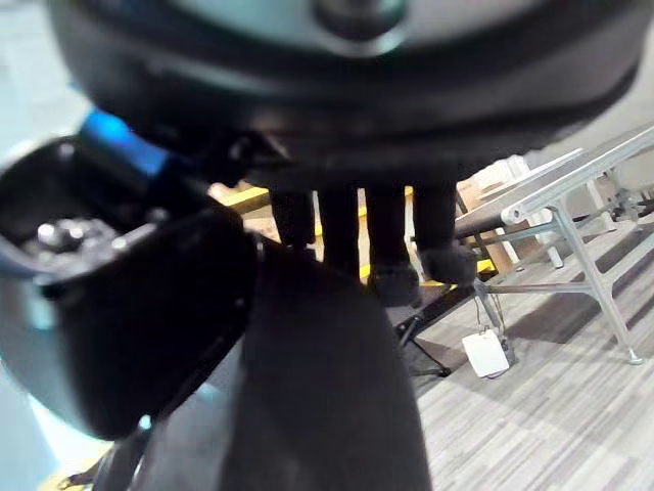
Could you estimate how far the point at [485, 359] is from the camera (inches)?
54.5 inches
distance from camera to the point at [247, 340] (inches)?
2.4 inches
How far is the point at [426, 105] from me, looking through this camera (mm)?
49 millimetres
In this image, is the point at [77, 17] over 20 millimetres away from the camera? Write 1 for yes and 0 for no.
1
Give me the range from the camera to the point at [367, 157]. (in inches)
2.4 inches
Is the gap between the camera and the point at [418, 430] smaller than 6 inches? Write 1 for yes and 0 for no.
1
